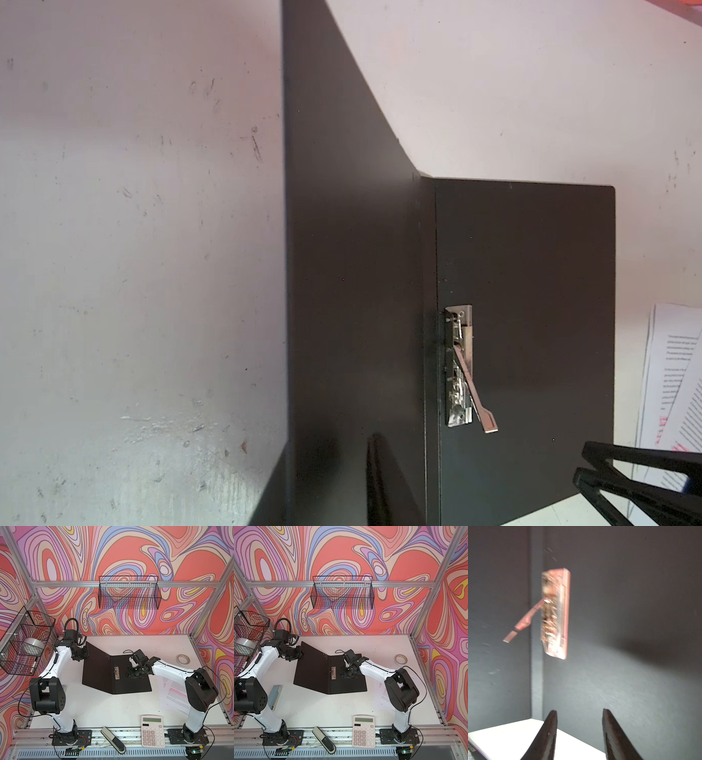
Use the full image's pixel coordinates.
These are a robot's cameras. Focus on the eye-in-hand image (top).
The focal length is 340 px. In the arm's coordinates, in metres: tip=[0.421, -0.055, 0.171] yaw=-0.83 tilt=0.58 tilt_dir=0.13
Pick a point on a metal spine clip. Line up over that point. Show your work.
Metal spine clip: at (460, 373)
Going straight down, the gripper lands at: (249, 343)
Gap right in the image ≈ 0.184 m
Gap up in the image ≈ -0.038 m
Image right, in the arm's axes = (cos(yaw), sin(yaw)) = (cos(-0.83), sin(-0.83)) = (0.675, -0.738)
Image up, in the arm's axes = (-sin(yaw), cos(yaw)) = (0.738, 0.675)
Move = gap right × image right + gap up × image up = 0.184 × (0.675, -0.738) + (-0.038) × (0.738, 0.675) = (0.096, -0.161) m
Goal = tip + move = (0.421, -0.055) + (0.096, -0.161) = (0.517, -0.216) m
Distance to move = √(0.096² + (-0.161)²) = 0.187 m
Lined up already (within 0.02 m)? 0.187 ≥ 0.02, so no
